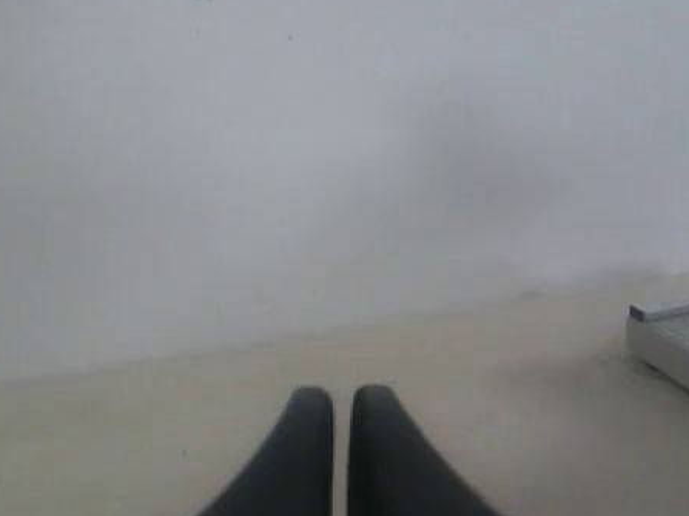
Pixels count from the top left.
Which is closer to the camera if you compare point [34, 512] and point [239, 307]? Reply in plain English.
Point [34, 512].

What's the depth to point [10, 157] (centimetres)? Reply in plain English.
It's 59.6 cm away.

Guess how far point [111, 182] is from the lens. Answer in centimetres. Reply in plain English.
About 62.0 cm from the camera.

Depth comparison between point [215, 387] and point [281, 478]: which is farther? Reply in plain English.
I think point [215, 387].

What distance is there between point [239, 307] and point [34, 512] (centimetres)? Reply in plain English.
25.1 cm or so.

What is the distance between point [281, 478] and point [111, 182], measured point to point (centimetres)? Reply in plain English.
About 56.9 cm apart.

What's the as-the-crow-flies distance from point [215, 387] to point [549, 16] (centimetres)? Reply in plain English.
Estimated: 43.9 cm.

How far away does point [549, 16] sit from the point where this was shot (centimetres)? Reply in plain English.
Estimated at 66.5 cm.

